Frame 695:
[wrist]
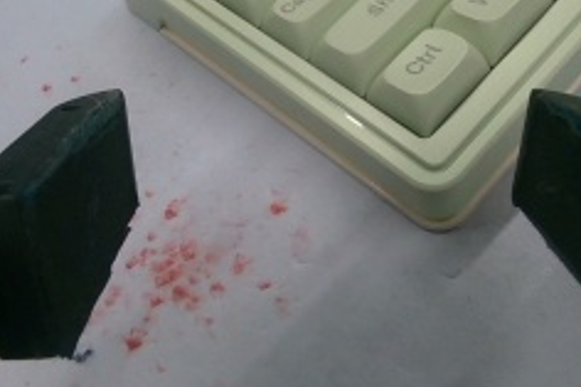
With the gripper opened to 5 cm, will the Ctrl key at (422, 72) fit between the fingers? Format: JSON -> {"estimate": true}
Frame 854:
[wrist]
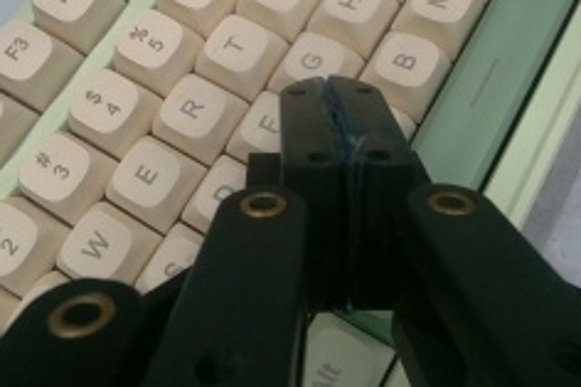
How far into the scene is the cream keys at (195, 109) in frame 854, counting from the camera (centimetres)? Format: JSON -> {"estimate_cm": 12.5}
